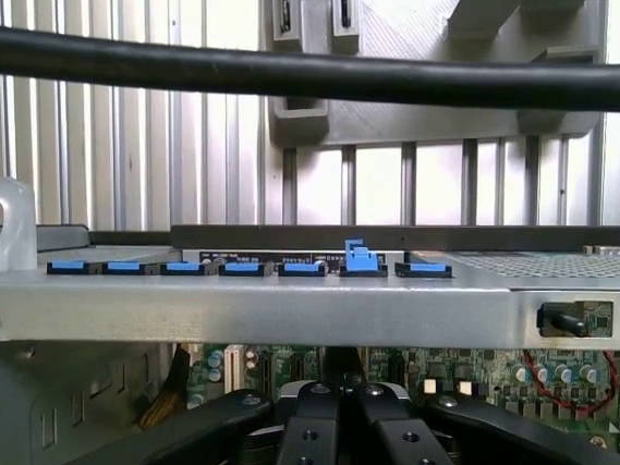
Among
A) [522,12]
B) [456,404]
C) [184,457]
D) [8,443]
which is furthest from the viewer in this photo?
[522,12]

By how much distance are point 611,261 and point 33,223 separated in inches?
9.85

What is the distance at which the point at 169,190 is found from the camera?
29.4cm

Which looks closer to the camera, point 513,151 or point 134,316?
point 134,316

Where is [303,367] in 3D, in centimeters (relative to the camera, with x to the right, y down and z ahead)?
(-0.4, 8.6, 26.9)

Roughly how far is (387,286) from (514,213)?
0.199 meters

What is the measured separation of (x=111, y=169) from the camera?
29.7 centimetres

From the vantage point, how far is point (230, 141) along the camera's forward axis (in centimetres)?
29.3

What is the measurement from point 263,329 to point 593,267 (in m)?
0.142

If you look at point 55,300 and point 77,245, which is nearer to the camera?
point 55,300

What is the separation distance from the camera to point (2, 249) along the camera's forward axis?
148mm

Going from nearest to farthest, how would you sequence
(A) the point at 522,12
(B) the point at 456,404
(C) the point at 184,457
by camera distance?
(C) the point at 184,457 → (B) the point at 456,404 → (A) the point at 522,12

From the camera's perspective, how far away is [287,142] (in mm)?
287

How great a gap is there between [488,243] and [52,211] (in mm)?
294

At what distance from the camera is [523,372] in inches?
10.03

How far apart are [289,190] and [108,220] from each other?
5.03 inches

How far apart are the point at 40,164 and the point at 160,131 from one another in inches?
3.54

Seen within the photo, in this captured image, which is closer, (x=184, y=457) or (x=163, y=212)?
(x=184, y=457)

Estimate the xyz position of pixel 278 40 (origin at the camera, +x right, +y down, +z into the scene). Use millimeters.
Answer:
(-19, -115, 260)

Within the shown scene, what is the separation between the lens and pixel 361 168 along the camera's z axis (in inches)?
11.34

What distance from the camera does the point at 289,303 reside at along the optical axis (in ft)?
0.388

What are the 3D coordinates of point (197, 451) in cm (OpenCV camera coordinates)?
(-2.5, 4.8, 9.2)

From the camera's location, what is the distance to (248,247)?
0.915 ft
